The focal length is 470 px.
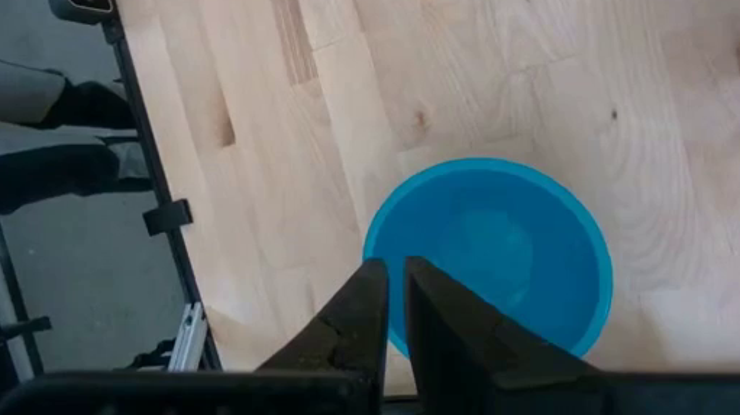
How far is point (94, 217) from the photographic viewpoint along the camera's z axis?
140.1 cm

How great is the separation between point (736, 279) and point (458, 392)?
0.329 meters

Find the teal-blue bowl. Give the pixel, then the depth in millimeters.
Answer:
(490, 258), 355 millimeters

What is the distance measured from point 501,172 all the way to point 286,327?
0.253 metres

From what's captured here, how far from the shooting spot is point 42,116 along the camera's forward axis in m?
0.892

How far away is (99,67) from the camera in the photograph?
1.313 m

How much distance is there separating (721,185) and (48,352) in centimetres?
192.9

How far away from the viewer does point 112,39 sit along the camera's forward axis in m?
0.434

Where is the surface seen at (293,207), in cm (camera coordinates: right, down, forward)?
(-6.8, 0.0, 40.8)

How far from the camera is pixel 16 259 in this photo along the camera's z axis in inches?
60.94

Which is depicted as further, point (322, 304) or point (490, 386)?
point (322, 304)

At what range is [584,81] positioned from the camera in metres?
0.319

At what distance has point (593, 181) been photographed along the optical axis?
12.93 inches

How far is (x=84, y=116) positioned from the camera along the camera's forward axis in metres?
1.007

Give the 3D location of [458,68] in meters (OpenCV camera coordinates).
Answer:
(0.064, -0.102, 0.343)

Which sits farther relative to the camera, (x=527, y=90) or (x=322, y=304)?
(x=322, y=304)

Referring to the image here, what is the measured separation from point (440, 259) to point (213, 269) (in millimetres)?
224

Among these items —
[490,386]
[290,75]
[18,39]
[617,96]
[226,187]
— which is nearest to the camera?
[490,386]
